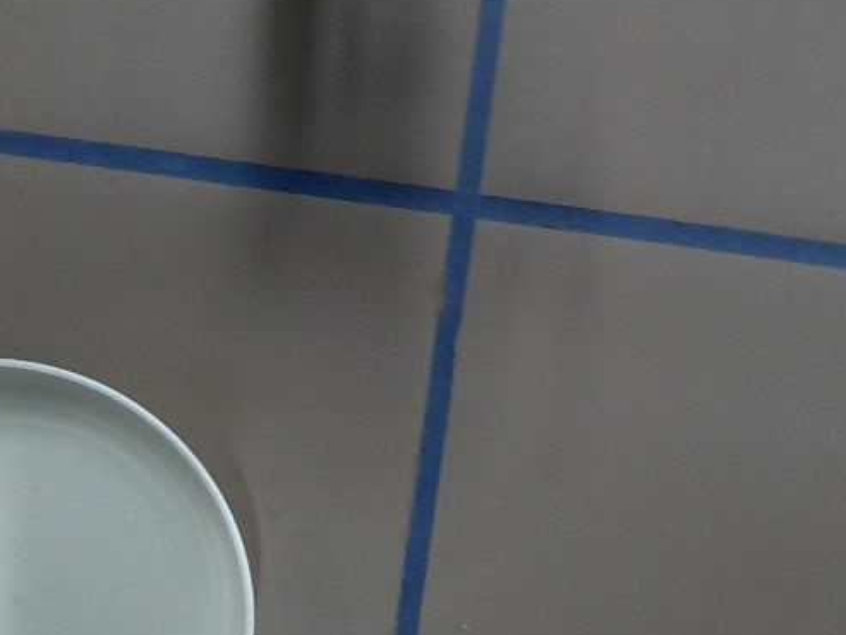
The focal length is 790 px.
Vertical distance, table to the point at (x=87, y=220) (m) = 0.000
